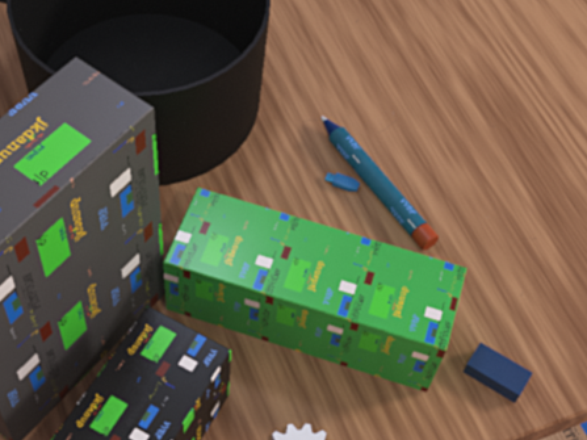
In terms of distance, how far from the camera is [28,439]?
2.159 feet

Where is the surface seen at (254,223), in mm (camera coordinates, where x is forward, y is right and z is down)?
(688, -28, 3)

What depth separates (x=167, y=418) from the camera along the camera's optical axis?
0.597 meters

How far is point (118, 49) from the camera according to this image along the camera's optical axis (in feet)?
2.813

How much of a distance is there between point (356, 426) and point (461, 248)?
17.5cm

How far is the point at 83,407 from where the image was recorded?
59.6 cm

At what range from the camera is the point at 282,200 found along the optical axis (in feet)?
2.577

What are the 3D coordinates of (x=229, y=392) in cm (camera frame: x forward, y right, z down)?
(68.2, -4.5, 12.1)

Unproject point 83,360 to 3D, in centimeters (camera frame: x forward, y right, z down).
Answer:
(66.8, -14.6, 9.7)

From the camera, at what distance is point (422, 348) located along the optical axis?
0.652 metres

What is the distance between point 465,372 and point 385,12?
367 millimetres

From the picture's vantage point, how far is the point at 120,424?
1.943 ft

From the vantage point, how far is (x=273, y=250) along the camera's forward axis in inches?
26.66

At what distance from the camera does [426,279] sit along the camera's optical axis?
0.674m
